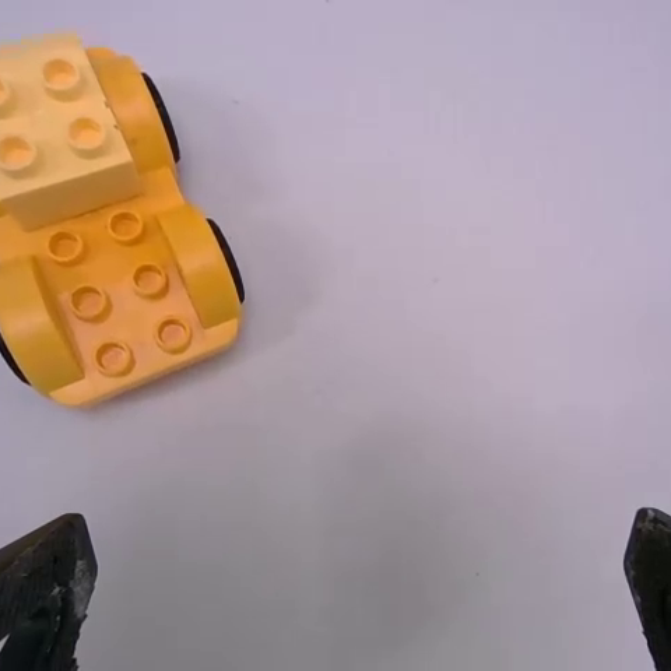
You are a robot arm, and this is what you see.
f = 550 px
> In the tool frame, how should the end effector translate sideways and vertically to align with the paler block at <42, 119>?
7.7 centimeters to the left / 6.4 centimeters up
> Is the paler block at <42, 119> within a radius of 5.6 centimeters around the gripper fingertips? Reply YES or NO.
NO
